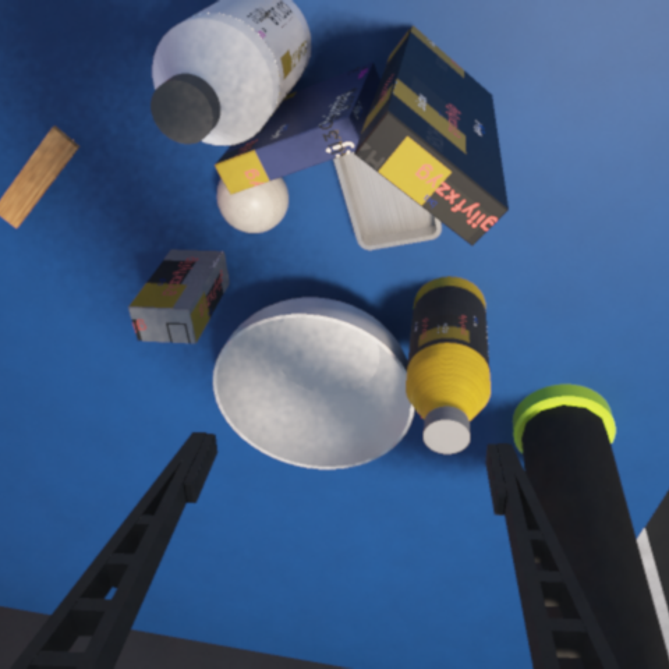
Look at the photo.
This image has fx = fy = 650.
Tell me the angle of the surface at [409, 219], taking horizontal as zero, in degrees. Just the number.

0

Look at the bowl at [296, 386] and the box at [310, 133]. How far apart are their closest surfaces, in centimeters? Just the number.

12

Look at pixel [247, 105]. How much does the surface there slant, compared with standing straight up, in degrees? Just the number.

32

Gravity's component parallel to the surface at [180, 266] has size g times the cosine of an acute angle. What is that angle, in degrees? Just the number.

0

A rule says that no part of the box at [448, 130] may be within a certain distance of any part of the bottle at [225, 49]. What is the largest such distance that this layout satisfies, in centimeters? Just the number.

5

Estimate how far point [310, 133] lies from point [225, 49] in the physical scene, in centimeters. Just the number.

6

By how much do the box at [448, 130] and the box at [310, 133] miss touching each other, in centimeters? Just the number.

1

